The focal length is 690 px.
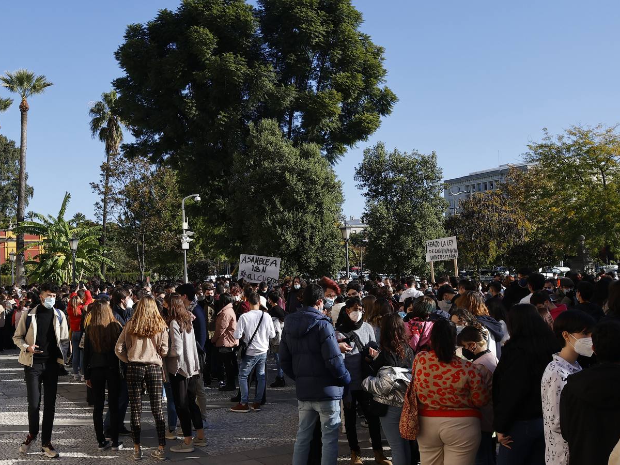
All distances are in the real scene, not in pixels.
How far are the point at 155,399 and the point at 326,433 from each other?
228 cm

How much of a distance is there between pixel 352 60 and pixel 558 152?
36.6 ft

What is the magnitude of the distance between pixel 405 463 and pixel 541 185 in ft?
112

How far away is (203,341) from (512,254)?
1160 inches

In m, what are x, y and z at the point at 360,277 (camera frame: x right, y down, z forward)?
(2.35, 2.13, 32.87)

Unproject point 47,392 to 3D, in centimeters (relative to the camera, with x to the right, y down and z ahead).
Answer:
(-300, 184, 767)

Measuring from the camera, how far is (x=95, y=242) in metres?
34.0

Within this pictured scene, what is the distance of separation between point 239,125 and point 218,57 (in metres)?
2.74

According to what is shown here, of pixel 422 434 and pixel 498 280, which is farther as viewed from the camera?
pixel 498 280

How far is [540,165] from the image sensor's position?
35.2 metres

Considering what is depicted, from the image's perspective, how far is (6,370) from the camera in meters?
15.0

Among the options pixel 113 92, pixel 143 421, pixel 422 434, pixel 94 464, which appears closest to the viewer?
pixel 422 434

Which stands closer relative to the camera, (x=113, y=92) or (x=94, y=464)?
(x=94, y=464)

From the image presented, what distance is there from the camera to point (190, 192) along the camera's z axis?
28.3m

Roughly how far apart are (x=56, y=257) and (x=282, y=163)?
47.3 ft

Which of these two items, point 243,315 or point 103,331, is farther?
point 243,315

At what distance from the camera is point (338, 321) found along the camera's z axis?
8.22 meters

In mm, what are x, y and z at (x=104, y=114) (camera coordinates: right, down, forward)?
(-14314, -8224, 46980)

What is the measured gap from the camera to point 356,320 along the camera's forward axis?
798 cm

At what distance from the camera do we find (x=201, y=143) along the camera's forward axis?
27.1 metres

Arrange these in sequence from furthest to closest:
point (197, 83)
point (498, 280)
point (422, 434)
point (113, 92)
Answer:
1. point (113, 92)
2. point (197, 83)
3. point (498, 280)
4. point (422, 434)

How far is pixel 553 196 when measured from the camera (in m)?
32.1

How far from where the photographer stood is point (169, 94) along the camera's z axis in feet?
88.3
